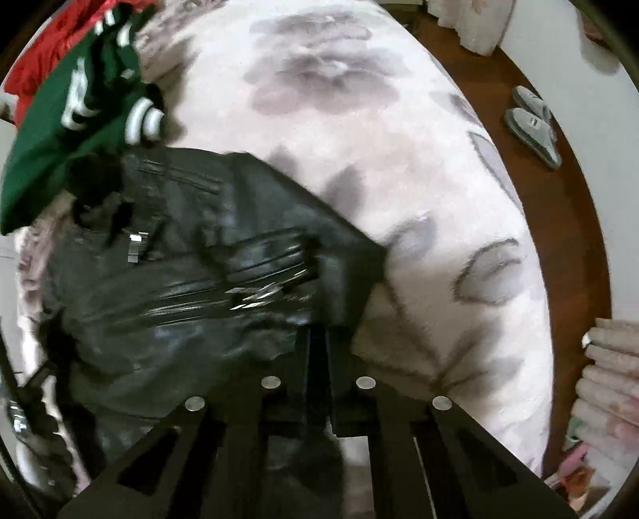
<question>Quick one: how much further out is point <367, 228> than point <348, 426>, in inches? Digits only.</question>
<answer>3.7</answer>
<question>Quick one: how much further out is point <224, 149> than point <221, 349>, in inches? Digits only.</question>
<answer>1.4</answer>
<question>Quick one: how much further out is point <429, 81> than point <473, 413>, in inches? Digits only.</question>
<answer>1.3</answer>
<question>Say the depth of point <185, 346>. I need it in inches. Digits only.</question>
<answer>5.9</answer>
